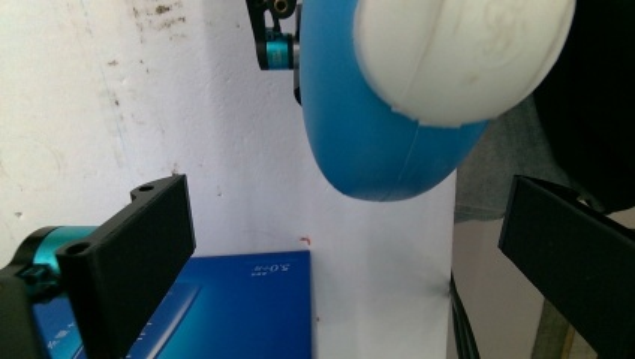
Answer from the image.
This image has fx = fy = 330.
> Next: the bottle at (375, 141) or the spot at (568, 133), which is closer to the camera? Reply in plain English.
It's the bottle at (375, 141).
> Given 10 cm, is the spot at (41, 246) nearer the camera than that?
yes
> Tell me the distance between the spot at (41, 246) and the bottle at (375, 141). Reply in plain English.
Around 7.7 cm, point to point.
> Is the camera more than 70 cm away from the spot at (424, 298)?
no
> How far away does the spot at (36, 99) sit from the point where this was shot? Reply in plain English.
It's about 27.1 cm away.
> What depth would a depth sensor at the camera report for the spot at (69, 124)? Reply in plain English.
27.8 cm from the camera.
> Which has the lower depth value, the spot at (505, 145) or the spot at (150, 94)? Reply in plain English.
That would be the spot at (150, 94).
